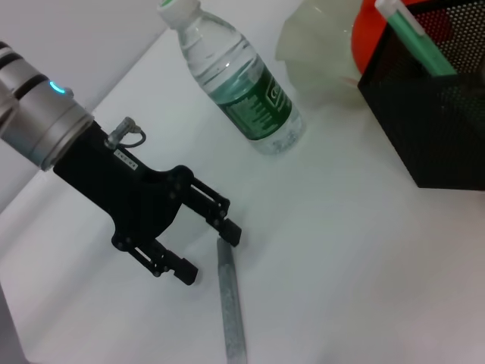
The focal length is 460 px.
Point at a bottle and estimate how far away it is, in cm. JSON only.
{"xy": [224, 64], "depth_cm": 39.8}
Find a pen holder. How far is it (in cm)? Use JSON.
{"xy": [432, 117], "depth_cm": 27.1}
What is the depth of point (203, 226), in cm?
46.6
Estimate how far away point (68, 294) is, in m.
0.534
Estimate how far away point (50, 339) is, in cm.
50.1
